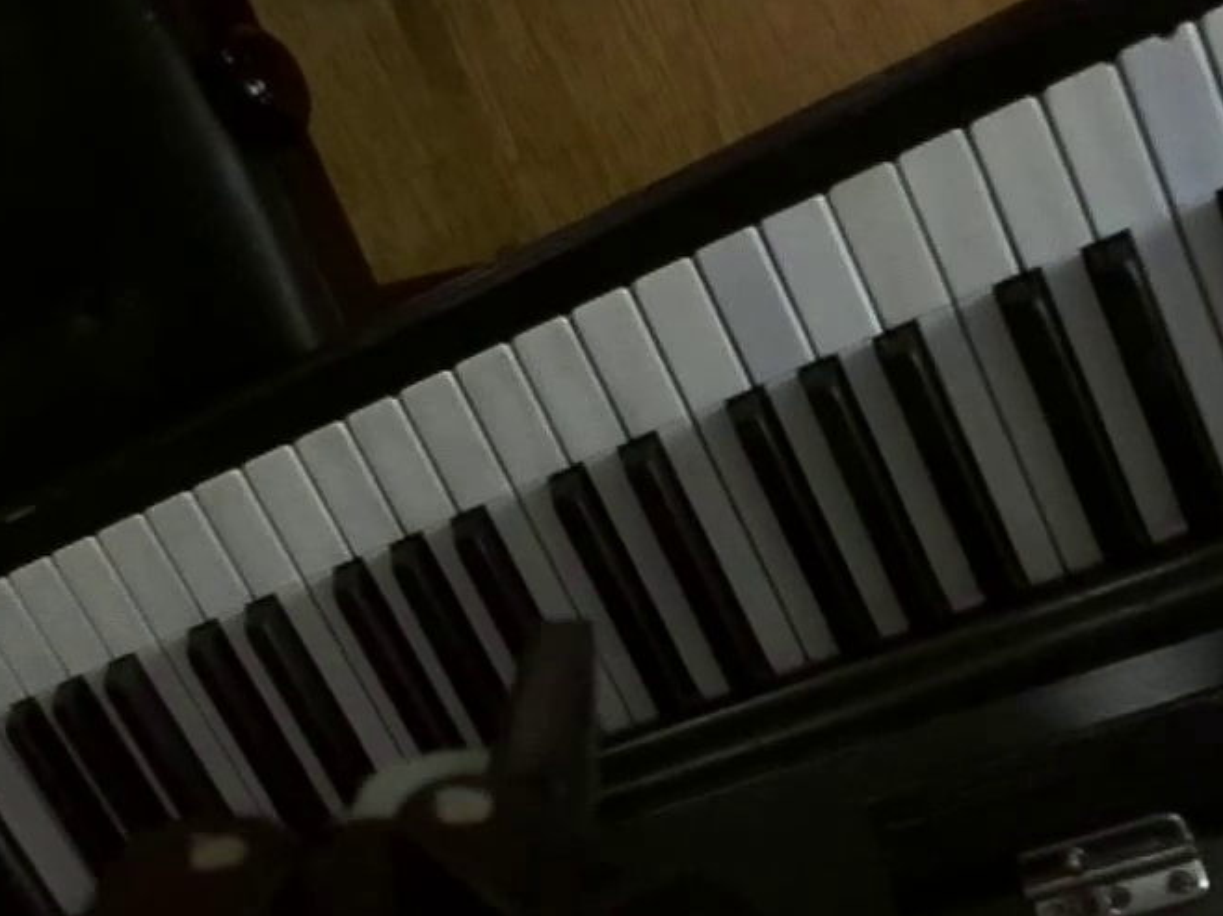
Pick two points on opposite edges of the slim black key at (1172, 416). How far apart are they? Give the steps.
Physical span ~ 10.0 cm
Endpoints: (1104, 240), (1217, 531)
Span in pixels = sqrt((1217 - 1104)**2 + (531 - 240)**2) = 312 px
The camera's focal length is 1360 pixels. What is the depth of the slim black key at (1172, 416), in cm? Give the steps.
Depth = focal length * physical span / span in pixels = 1360 * 10.0 / 312 = 43.6 cm
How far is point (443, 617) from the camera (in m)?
0.496
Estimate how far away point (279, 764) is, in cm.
53.5
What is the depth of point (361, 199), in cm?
125.9
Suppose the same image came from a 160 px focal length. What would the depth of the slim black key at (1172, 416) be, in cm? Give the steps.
Depth = focal length * physical span / span in pixels = 160 * 10.0 / 312 = 5.1 cm
